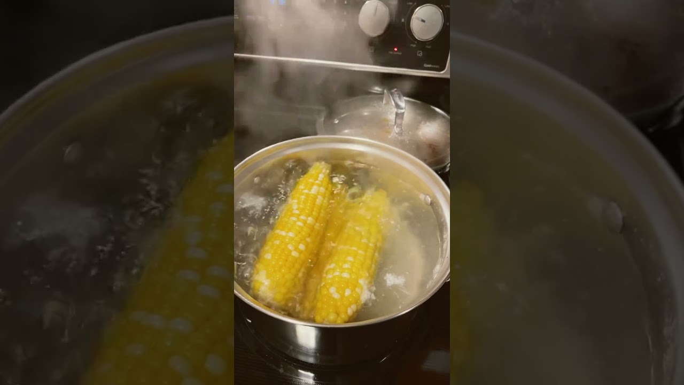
Can you estimate how wide the stainless steel pot at (x=359, y=331) actually is? Give it in inches. Reply in plain English.

Close to 9.5 inches.

Can you estimate how wide the corn on the cob at (x=293, y=241) actually is? Give it in inches. Reply in plain English.

About 2.1 inches.

Depth of the corn on the cob at (x=293, y=241) from the viewer? Give it in inches. Reply in plain English.

Around 23.4 inches.

